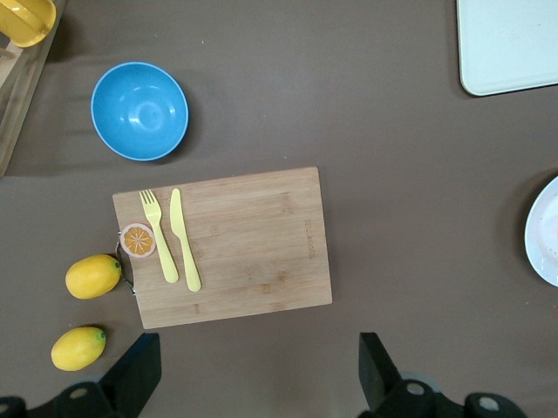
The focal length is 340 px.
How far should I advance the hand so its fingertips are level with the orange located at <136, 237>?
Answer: 38.0 centimetres.
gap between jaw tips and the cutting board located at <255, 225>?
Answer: 39.1 centimetres.
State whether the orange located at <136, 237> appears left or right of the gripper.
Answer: Left.
